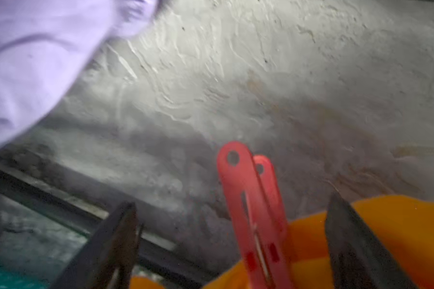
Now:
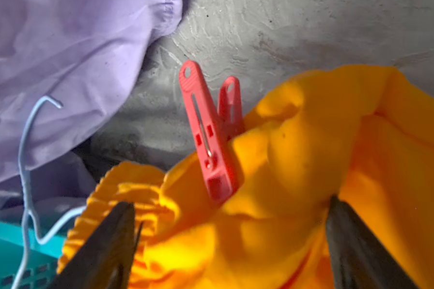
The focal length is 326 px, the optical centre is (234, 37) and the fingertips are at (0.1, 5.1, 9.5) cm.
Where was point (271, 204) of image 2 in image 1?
out of view
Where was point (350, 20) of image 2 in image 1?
[360, 89]
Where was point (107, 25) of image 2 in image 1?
[40, 5]
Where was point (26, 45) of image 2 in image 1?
out of view
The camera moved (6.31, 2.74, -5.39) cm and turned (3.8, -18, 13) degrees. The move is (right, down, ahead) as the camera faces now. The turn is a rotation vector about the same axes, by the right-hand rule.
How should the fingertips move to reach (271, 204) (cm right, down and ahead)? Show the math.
Match in image 1: out of view, so can't triangulate
Depth ≈ 9.6 cm
Right of the camera ≈ 1.1 cm
Down from the camera ≈ 4.6 cm
From the fingertips = (right, down, depth) - fingertips = (1.1, 4.6, 9.6) - (0.1, 5.1, 9.5) = (1.0, -0.5, 0.1) cm
Between the fingers? yes
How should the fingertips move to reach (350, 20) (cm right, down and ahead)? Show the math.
Match in image 1: (360, 89)
Lens distortion: small
Corrected for the turn = (360, 89) rotated by (-3.8, 18, -13) degrees = (515, 75)
Disparity in x = 515 - 350 = 165 px
Pixels from centre = 515 - 234 = 281 px
Depth = (focal length · move right - pixels from centre · move ahead) / disparity = (326 · 6.31 - 281 · (-5.39)) / 165 = (2057.06 - (-1514.59)) / 165 = 3571.65 / 165 = 21.6 cm
Right of the camera = (x - centre x) · depth / focal length = (350 - 234) · 21.6 / 326 = 7.7 cm
Down from the camera = (y - centre y) · depth / focal length = (20 - 37) · 21.6 / 326 = -1.1 cm
From the fingertips = (right, down, depth) - fingertips = (7.7, -1.1, 21.6) - (0.1, 5.1, 9.5) = (7.6, -6.2, 12.1) cm
Between the fingers? no
